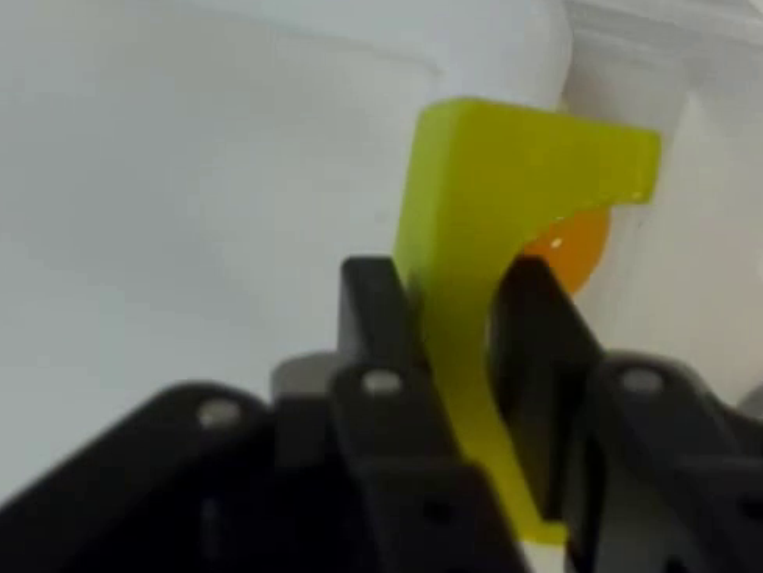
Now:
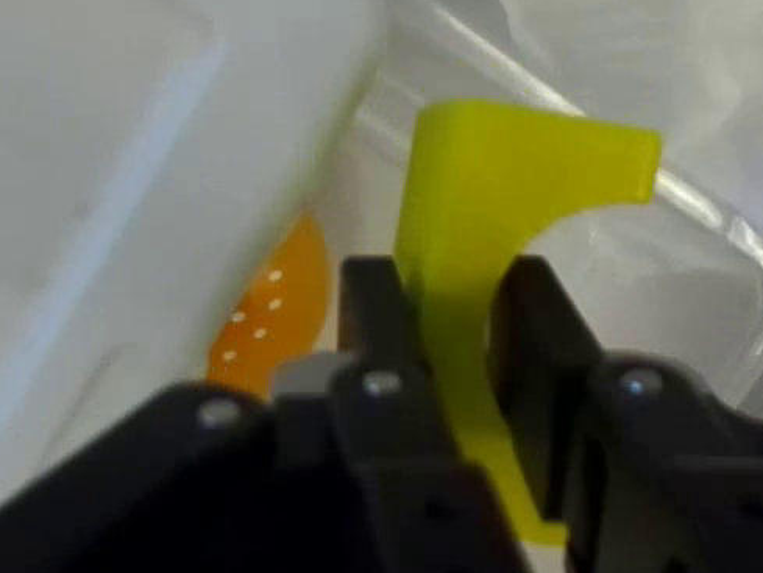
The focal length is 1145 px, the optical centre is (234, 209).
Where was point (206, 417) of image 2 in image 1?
on the gripper
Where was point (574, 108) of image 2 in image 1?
out of view
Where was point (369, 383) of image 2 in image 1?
on the gripper
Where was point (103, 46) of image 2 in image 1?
[363, 105]
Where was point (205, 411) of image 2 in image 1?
on the gripper
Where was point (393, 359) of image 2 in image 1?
on the gripper
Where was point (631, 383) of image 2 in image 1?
on the gripper
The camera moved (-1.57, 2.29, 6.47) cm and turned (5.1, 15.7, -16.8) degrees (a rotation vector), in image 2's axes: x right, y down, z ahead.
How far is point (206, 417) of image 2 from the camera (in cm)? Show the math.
Same point in image 1: it moves with the camera, so can't triangulate
Depth ≈ 11.8 cm
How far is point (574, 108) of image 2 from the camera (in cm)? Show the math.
Same point in image 1: out of view, so can't triangulate
Depth ≈ 25.9 cm
